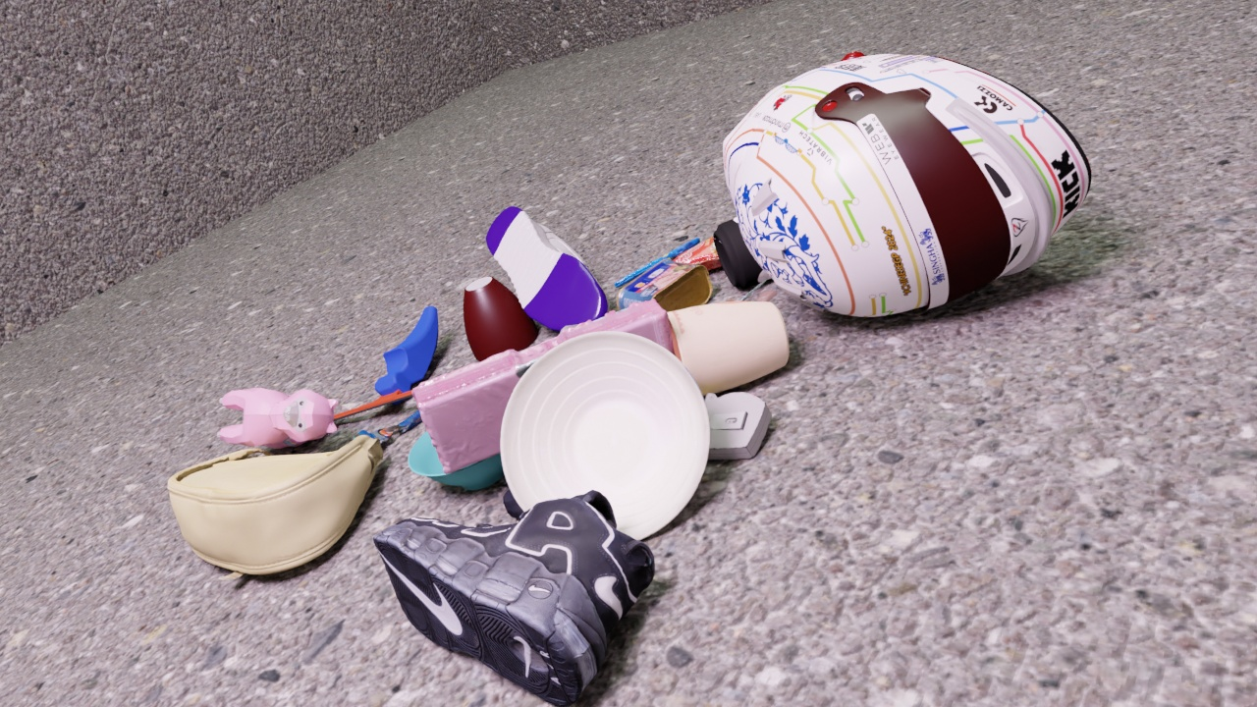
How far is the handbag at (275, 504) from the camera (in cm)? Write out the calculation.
Endpoints: (166, 487), (381, 461)
Actual size ≈ 22.1 cm
Size in the image = √((381 - 166)² + (487 - 461)²) = 217 px
Focal length ≈ 900 px
Distance = focal length × actual size / size in the image = 900 × 22.1 / 217 = 91.7 cm
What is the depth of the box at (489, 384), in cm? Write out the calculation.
Endpoints: (427, 432), (672, 331)
Actual size ≈ 24.5 cm
Size in the image = √((672 - 427)² + (432 - 331)²) = 265 px
Distance = focal length × actual size / size in the image = 900 × 24.5 / 265 = 83.2 cm
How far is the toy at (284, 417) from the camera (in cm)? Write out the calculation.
Endpoints: (220, 400), (336, 406)
Actual size ≈ 13.4 cm
Size in the image = √((336 - 220)² + (406 - 400)²) = 116 px
Distance = focal length × actual size / size in the image = 900 × 13.4 / 116 = 104.0 cm
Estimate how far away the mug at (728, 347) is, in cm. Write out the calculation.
Endpoints: (675, 354), (786, 330)
Actual size ≈ 10.9 cm
Size in the image = √((786 - 675)² + (354 - 330)²) = 114 px
Distance = focal length × actual size / size in the image = 900 × 10.9 / 114 = 86.1 cm
